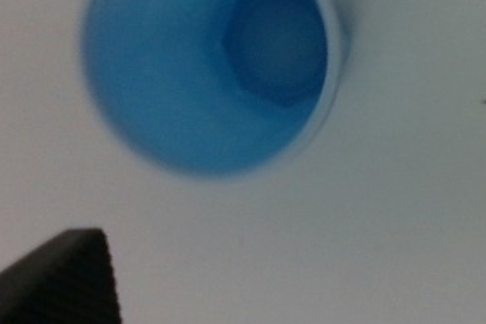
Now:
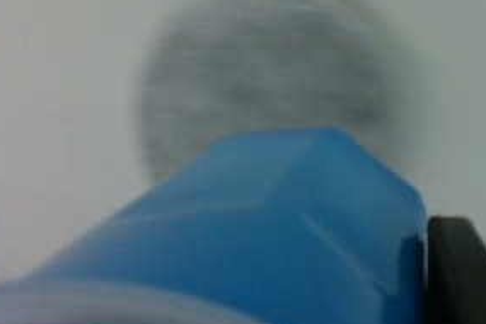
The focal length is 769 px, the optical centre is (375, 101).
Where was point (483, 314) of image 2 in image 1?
on the gripper
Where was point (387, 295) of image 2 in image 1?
on the gripper
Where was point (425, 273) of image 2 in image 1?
on the gripper
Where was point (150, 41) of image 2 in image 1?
out of view
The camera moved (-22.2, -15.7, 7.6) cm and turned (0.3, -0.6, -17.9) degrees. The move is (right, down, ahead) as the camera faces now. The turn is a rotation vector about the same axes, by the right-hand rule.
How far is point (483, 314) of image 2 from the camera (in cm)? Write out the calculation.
In image 1: it moves with the camera, so can't triangulate
Depth ≈ 8.8 cm
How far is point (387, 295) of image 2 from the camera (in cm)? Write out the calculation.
In image 1: it moves with the camera, so can't triangulate
Depth ≈ 11.7 cm
